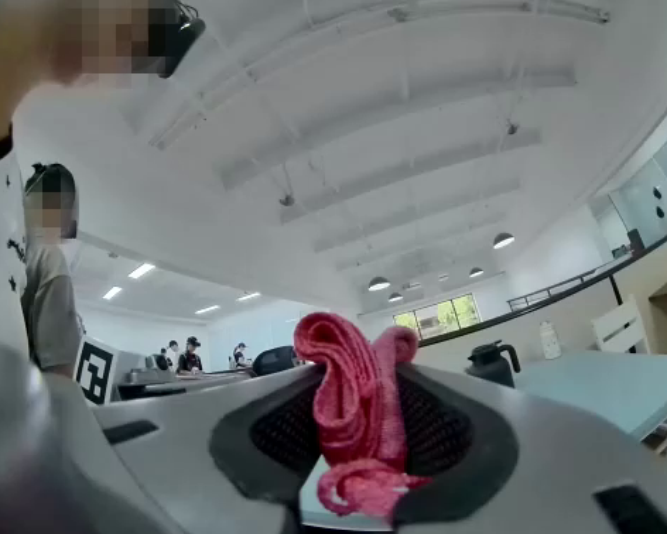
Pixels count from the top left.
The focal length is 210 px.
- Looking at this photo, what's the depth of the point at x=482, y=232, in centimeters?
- It's about 528.2 cm away.
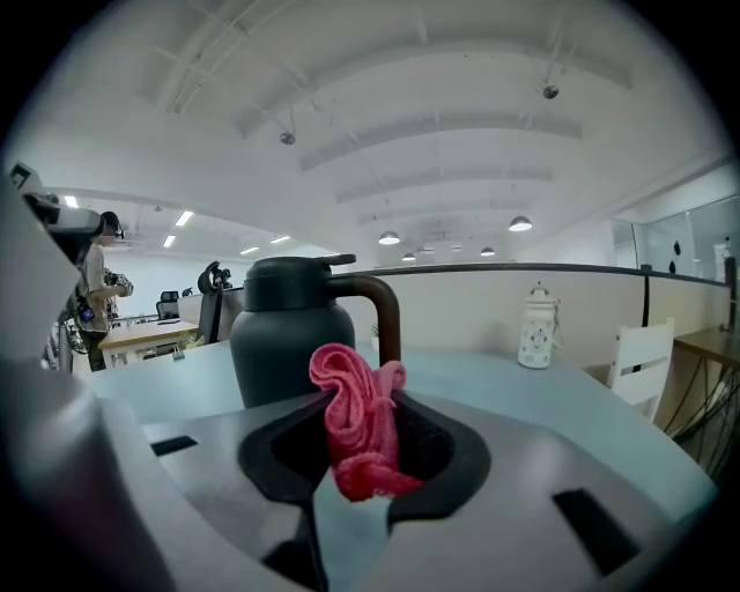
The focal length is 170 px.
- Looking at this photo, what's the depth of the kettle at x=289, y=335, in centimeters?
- It's about 12.9 cm away.
